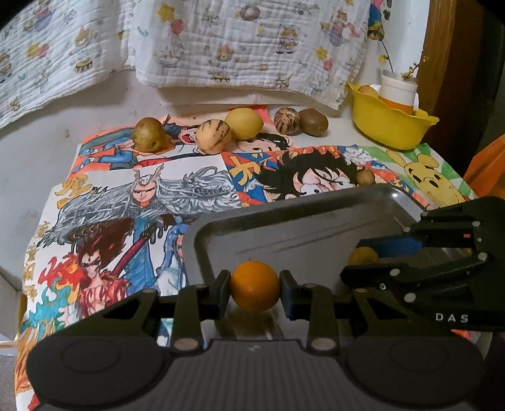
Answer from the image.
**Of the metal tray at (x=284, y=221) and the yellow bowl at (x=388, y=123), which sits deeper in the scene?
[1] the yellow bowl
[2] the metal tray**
[1] the yellow bowl

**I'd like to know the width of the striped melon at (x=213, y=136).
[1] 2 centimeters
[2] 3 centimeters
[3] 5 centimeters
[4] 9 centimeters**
[3] 5 centimeters

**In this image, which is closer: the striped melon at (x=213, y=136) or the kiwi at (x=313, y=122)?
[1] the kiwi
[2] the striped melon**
[2] the striped melon

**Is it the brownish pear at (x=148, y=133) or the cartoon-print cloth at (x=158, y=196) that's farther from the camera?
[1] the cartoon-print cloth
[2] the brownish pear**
[2] the brownish pear

